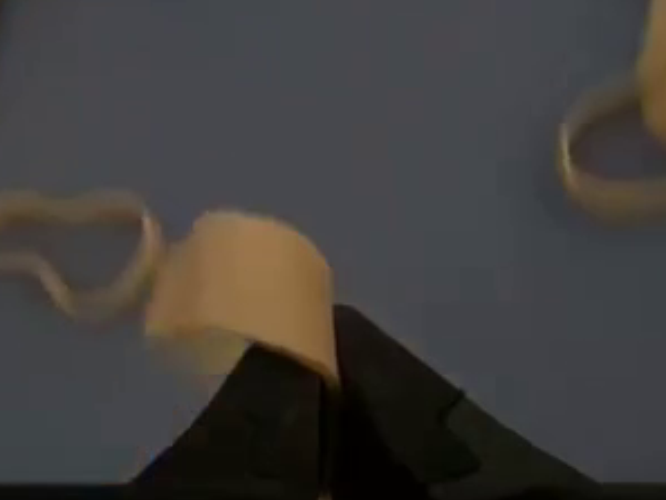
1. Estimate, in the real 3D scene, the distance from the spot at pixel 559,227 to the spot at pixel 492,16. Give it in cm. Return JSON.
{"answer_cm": 9.2}
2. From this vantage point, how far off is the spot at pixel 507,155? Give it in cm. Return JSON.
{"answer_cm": 28.8}
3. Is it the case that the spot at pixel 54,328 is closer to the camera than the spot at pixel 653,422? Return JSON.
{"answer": false}
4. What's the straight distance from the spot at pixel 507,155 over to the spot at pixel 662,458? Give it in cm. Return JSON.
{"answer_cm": 11.6}
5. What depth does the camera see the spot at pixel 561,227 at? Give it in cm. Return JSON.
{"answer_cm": 27.7}
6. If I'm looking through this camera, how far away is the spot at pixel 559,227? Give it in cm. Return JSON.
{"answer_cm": 27.8}
